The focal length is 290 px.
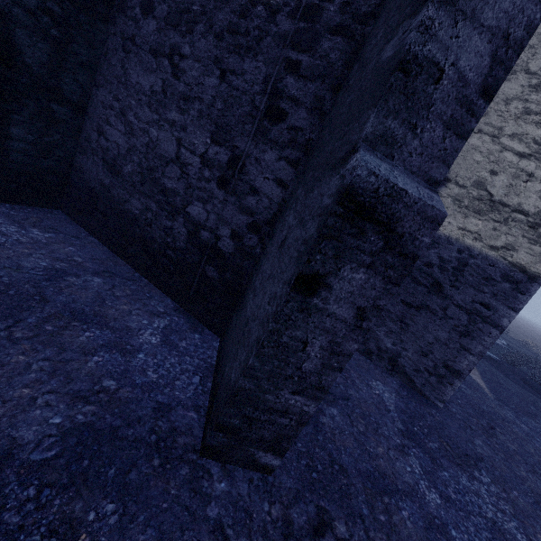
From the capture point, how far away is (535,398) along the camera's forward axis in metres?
8.16

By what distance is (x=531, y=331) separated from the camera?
150ft

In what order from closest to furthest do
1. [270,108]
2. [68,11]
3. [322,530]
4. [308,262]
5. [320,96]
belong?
[308,262]
[322,530]
[320,96]
[270,108]
[68,11]

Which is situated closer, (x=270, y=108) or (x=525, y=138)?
(x=270, y=108)

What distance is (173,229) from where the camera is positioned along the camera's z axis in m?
3.94

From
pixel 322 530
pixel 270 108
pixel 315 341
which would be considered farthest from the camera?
pixel 270 108

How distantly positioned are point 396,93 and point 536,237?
13.5 feet

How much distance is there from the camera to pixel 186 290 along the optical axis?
3900 millimetres

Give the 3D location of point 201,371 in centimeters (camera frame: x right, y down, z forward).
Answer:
(-72, 105, 300)

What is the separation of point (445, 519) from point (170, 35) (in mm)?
6223

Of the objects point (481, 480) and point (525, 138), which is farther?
point (525, 138)

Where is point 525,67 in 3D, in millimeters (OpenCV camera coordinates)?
(3604, -2867, 4086)

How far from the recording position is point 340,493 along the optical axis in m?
2.39

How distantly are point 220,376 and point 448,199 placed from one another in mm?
4365

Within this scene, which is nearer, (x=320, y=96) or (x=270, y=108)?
(x=320, y=96)

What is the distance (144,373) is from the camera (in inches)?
104

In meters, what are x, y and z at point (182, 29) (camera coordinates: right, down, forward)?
(-1.10, -3.01, 3.72)

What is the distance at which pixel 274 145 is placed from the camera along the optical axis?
323cm

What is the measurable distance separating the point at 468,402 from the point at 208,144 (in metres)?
6.55

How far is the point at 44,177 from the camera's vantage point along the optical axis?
15.2ft

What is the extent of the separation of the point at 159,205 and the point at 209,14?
234cm

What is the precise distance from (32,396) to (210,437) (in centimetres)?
126

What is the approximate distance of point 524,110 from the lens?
411cm
